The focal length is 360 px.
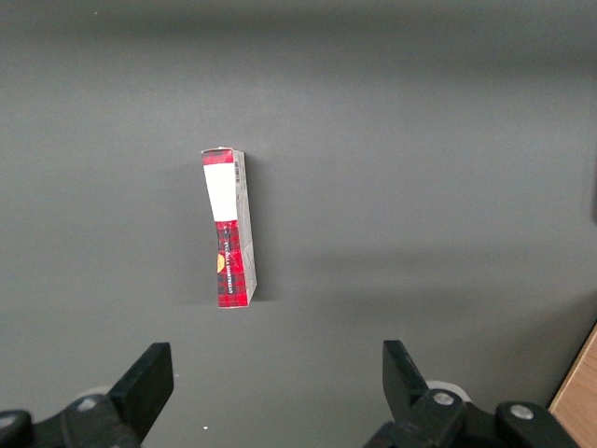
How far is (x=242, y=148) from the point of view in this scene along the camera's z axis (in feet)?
1.71

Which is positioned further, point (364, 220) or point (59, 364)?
point (59, 364)

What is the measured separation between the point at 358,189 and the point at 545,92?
0.29 m

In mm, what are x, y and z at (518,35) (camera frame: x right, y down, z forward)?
(293, -262, 486)

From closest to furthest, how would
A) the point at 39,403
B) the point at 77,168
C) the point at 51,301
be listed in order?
the point at 77,168 → the point at 51,301 → the point at 39,403

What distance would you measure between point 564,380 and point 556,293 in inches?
6.06

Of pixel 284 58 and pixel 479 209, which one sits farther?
pixel 479 209

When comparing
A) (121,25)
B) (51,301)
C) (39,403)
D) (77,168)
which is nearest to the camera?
(121,25)

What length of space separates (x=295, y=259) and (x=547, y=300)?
0.40 m

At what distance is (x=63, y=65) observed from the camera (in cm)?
49.2

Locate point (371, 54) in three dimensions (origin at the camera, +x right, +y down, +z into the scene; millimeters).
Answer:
(96, -237, 490)

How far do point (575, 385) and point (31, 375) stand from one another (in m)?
0.86

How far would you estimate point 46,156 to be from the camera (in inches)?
20.28

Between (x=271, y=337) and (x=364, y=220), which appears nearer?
(x=364, y=220)

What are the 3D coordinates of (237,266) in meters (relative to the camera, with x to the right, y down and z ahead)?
(-0.086, 0.050, 0.486)

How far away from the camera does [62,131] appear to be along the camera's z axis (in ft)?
1.67

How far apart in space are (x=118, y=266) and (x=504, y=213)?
0.58 meters

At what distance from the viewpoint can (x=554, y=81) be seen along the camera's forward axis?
0.50 m

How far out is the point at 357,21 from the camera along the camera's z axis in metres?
0.48

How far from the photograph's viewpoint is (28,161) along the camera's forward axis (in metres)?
0.52

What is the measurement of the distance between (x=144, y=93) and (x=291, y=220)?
0.27 m

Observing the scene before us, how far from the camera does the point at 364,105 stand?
0.50 meters

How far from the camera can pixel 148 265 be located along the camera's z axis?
54.8 cm
